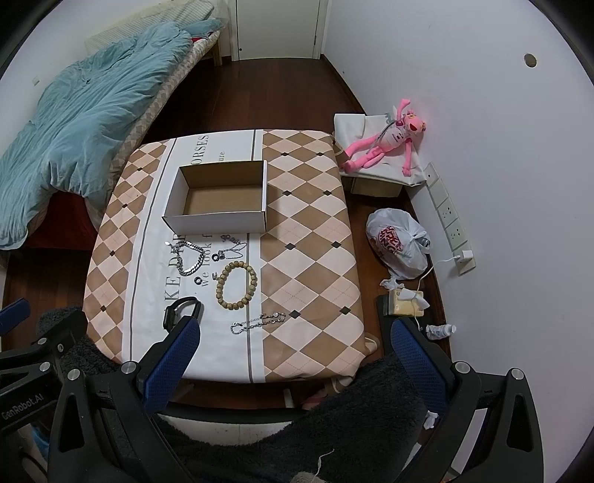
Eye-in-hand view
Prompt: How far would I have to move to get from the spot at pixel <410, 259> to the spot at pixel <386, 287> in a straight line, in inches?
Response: 5.9 inches or so.

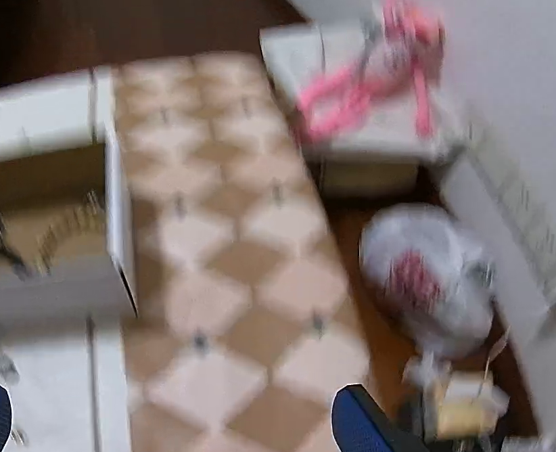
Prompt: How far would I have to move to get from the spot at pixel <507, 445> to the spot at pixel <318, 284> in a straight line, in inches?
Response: 24.8 inches or so.

